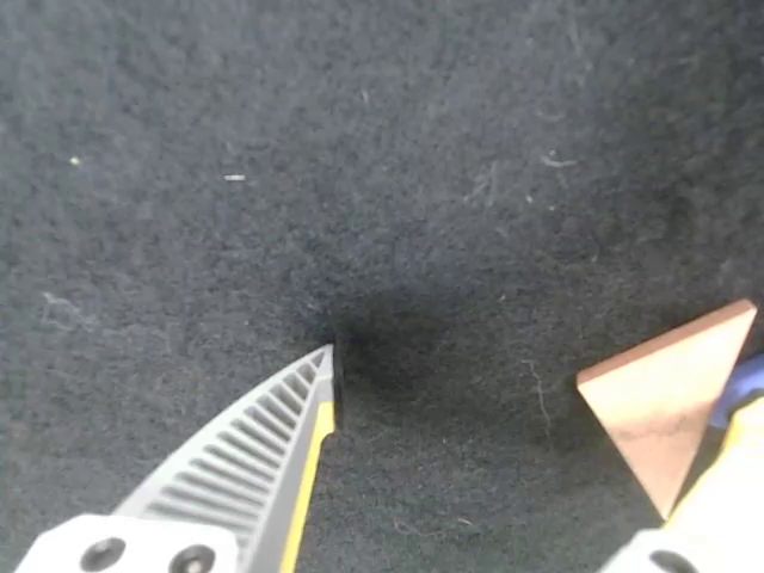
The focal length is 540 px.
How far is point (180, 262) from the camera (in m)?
0.10
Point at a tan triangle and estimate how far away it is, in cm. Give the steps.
Position in the image: (669, 400)
Opposite edges: (598, 362), (711, 411)
Size in pixels = sqrt((711 - 598)**2 + (411 - 362)**2) = 123 px
Real size ~ 2.7 cm
Distance = focal length * real size / size in pixels = 540 * 2.7 / 123 = 11.9 cm
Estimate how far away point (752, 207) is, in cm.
9.6
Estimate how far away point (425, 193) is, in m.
0.10
